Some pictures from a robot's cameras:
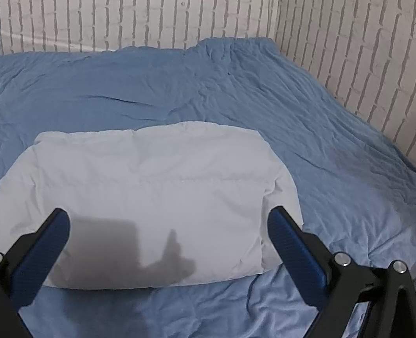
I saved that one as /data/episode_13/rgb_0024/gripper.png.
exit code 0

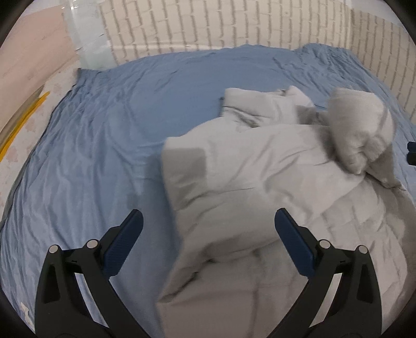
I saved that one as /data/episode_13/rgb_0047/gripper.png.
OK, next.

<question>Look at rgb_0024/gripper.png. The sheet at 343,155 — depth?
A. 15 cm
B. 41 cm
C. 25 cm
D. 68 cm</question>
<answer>D. 68 cm</answer>
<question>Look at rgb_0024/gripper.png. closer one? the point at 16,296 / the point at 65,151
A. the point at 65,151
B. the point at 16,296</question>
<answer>B. the point at 16,296</answer>
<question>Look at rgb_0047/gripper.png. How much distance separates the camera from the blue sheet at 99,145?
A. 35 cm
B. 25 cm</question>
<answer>A. 35 cm</answer>
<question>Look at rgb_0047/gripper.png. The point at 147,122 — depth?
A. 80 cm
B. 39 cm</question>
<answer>B. 39 cm</answer>
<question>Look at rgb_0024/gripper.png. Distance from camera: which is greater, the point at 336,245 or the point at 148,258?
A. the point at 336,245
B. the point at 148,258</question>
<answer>A. the point at 336,245</answer>
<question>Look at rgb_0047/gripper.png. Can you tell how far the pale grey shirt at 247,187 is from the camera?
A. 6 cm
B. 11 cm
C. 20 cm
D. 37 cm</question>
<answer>C. 20 cm</answer>
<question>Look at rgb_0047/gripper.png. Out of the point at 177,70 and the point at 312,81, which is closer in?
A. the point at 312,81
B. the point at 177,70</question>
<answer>A. the point at 312,81</answer>
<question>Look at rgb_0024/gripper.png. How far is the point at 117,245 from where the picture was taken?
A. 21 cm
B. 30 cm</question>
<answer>B. 30 cm</answer>
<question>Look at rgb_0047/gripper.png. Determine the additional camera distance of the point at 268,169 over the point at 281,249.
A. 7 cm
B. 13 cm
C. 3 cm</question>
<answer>A. 7 cm</answer>
